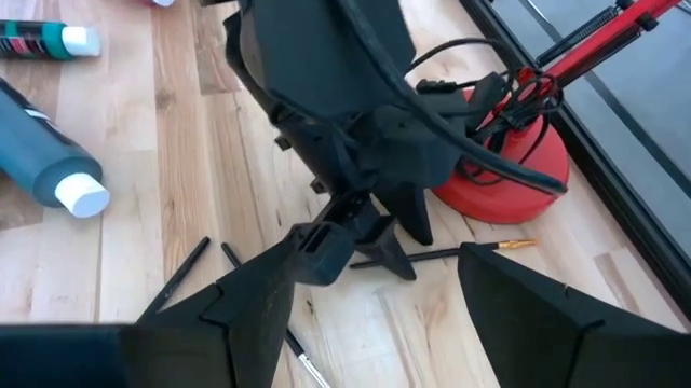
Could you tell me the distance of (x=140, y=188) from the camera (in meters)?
0.299

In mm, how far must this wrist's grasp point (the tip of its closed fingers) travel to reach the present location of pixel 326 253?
107

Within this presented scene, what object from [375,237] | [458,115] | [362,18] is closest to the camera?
[362,18]

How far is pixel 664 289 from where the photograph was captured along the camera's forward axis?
11.96 inches

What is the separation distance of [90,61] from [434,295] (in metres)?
0.413

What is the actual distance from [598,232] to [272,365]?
0.353m

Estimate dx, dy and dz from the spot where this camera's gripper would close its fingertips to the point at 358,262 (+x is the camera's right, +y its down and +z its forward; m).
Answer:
(0.001, 0.036, 0.178)

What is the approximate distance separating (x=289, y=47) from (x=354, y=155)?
108 mm

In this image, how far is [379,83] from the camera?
0.151 m

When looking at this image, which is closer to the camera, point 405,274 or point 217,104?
point 405,274

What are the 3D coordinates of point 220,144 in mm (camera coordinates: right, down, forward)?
(-117, -48, 330)

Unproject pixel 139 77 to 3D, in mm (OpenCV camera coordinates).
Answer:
(-213, -123, 361)

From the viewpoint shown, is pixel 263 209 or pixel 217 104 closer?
pixel 263 209

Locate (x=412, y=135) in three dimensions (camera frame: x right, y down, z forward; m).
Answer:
(0.040, -0.035, 0.206)

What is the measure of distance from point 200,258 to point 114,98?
197mm

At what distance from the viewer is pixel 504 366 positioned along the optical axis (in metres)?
0.081

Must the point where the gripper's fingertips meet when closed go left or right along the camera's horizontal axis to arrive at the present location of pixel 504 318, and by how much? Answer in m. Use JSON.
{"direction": "right", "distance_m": 0.026}

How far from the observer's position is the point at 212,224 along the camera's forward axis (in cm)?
29.0

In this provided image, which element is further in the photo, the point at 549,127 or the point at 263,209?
the point at 549,127

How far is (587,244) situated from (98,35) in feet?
1.793

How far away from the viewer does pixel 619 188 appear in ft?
1.095

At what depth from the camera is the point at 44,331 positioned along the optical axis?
0.115ft

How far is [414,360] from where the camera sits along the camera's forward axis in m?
0.255

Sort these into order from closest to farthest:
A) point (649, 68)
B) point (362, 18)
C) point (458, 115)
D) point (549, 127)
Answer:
point (362, 18) → point (458, 115) → point (549, 127) → point (649, 68)

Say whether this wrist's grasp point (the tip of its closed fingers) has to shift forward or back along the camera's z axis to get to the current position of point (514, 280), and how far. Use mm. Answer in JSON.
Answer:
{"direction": "back", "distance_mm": 32}

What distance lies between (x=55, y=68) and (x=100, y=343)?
442mm

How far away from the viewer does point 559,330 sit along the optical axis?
63 mm
